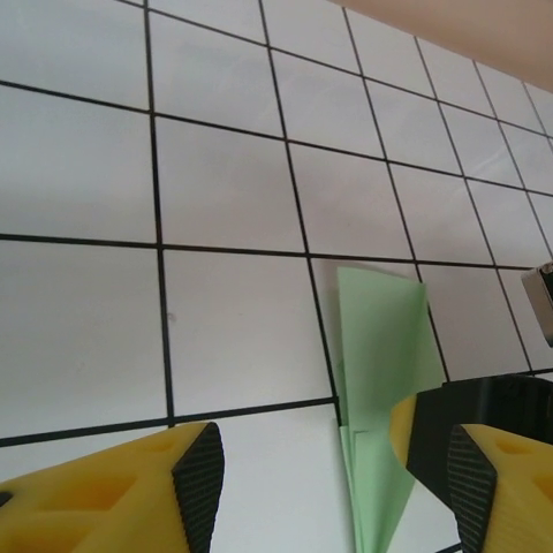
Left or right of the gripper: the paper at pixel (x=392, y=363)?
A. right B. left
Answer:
A
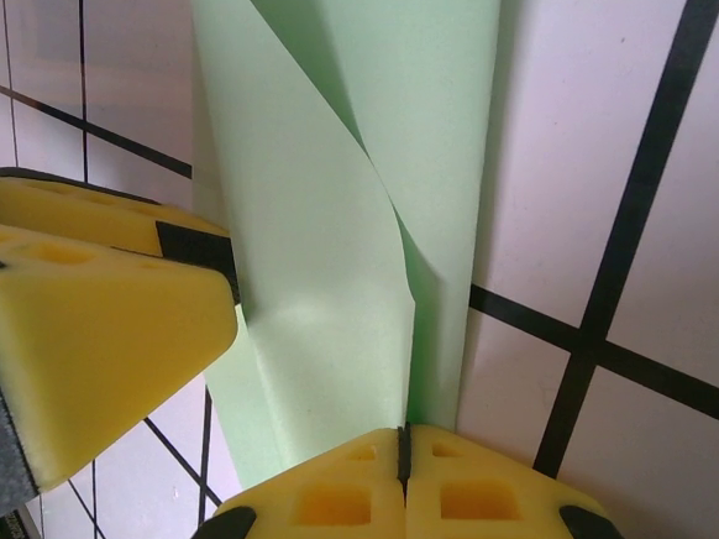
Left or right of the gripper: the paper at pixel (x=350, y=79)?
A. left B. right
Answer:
A
